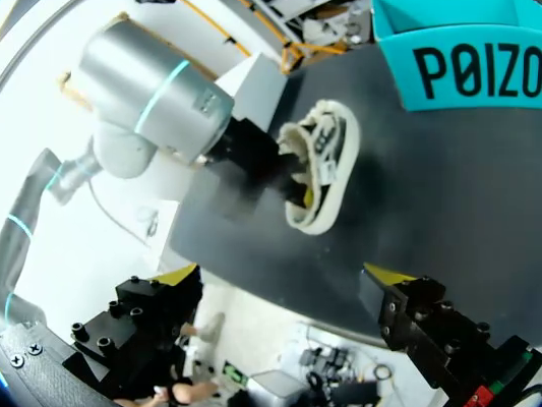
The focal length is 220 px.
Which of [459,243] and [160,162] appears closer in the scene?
[459,243]

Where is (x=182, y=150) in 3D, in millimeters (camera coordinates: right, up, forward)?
(-94, 55, 210)

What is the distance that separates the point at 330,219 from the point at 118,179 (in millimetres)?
1523

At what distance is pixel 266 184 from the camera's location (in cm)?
26.2

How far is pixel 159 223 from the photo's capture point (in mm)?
1363

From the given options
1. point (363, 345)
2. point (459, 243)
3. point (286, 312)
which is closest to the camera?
point (459, 243)

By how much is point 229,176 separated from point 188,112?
0.289 ft

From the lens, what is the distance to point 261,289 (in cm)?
38.1

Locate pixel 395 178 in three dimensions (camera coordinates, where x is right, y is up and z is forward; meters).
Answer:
(0.189, 0.037, 0.288)

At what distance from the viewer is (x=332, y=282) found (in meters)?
0.297

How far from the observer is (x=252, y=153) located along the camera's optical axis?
0.797 feet

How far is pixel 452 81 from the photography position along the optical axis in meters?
0.197

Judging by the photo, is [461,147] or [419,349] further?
[461,147]

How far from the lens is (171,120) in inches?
7.23

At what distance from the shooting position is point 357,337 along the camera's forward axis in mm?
778

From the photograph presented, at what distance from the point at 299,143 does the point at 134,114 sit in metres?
0.240

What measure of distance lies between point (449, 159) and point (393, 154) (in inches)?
3.89

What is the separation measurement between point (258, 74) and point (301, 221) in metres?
0.475

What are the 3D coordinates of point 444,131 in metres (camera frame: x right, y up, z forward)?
(0.276, 0.111, 0.246)

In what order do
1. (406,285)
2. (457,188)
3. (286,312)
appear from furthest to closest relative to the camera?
(286,312)
(457,188)
(406,285)

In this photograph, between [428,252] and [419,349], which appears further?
[428,252]

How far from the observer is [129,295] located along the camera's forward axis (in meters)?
0.067

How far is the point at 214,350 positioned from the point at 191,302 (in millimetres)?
1764
